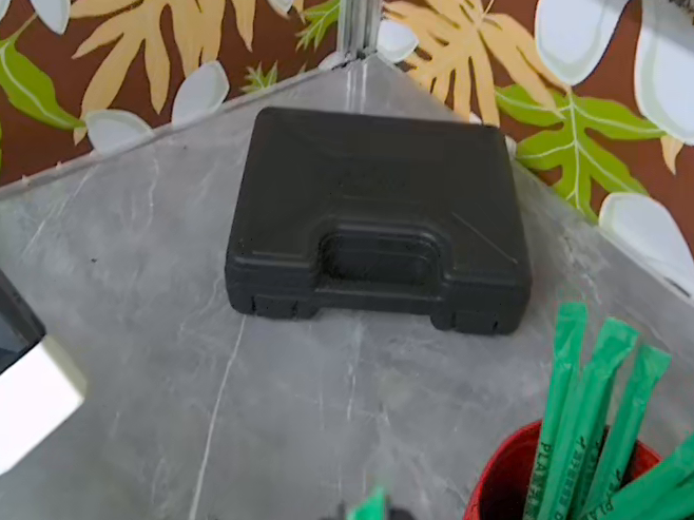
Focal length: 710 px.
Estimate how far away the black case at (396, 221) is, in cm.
55.7
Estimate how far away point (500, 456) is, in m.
0.334
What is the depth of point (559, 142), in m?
0.701
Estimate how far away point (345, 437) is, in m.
0.497
